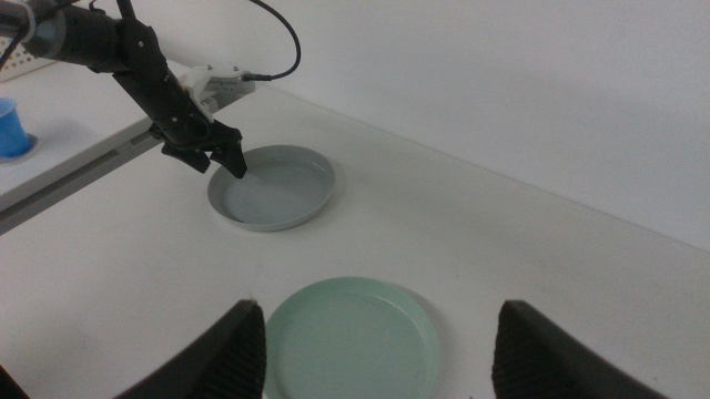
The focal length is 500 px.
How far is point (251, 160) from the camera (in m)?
0.784
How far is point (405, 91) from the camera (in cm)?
76.1
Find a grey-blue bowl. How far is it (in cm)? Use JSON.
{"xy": [272, 190], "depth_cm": 73.5}
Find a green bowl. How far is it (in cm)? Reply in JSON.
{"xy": [354, 331], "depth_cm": 53.6}
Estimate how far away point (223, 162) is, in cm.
68.7
